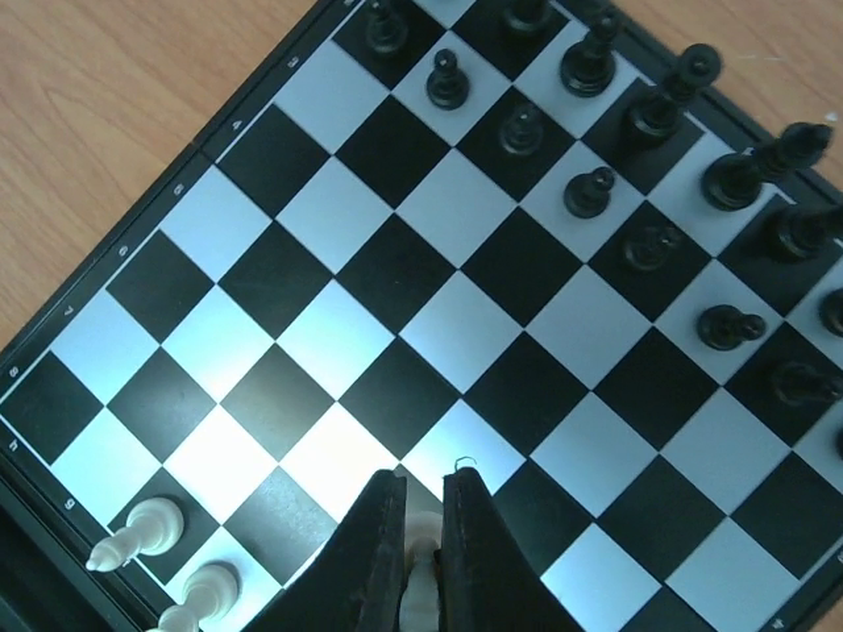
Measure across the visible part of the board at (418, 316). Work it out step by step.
Actual span ≈ 28.5 cm
Edges: (37, 316), (815, 316)
Span in the image = 815 - 37 = 778 px
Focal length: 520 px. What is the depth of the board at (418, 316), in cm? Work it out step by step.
Distance = focal length * actual span / span in the image = 520 * 28.5 / 778 = 19.0 cm
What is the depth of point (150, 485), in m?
0.190
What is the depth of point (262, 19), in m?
0.210
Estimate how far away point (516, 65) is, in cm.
18.6
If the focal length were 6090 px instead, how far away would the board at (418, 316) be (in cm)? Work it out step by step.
Distance = focal length * actual span / span in the image = 6090 * 28.5 / 778 = 223.1 cm
